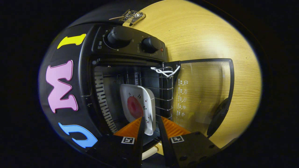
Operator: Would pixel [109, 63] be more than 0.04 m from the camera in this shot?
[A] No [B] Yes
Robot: B
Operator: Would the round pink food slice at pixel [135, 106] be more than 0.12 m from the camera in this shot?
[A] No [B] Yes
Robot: B
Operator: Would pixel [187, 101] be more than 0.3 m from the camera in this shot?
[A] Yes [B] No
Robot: B
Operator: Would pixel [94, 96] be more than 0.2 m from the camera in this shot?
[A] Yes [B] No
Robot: B
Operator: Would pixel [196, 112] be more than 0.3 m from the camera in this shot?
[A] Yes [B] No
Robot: B
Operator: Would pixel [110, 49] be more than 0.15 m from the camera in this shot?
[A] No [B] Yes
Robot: A
